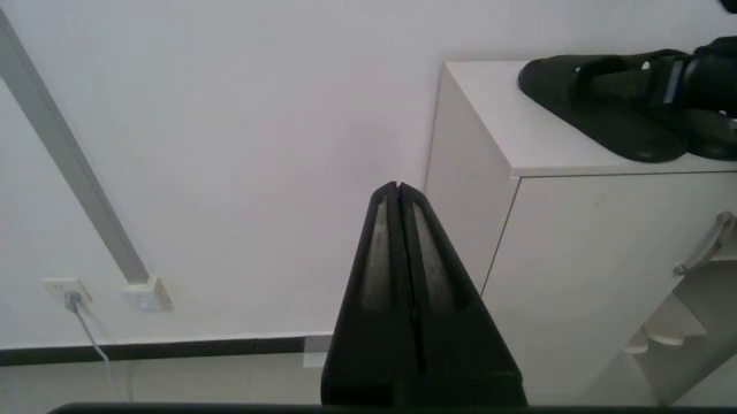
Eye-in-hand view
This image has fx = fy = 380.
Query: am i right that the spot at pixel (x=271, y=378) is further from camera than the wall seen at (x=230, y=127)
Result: Yes.
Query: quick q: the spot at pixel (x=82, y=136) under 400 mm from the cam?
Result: No.
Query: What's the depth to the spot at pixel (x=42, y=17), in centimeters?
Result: 46.0 cm.
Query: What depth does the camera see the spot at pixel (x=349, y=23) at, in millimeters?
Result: 487 mm.
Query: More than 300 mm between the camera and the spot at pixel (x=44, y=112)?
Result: Yes.
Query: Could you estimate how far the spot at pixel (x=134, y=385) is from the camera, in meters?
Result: 0.905 m.
